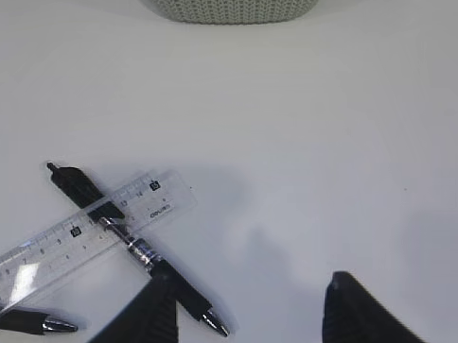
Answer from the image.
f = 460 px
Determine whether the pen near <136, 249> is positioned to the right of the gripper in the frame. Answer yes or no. no
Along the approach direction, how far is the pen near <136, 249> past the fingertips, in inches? 4.8
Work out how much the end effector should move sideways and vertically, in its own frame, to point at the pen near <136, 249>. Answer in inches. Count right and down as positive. (-2.3, 2.5)
